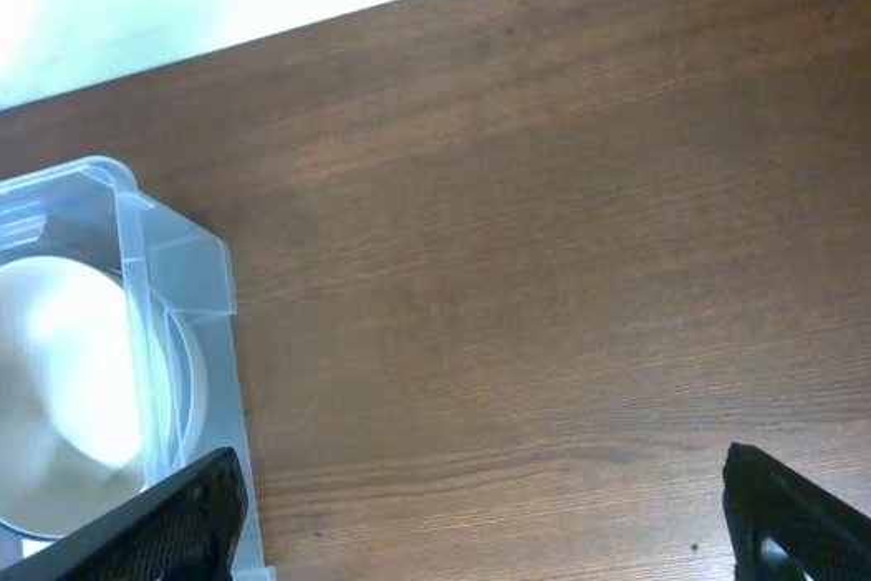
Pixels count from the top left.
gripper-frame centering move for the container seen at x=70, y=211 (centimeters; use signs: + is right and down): [-29, 4]
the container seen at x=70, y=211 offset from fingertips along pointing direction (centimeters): 29
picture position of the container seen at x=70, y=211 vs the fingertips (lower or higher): higher
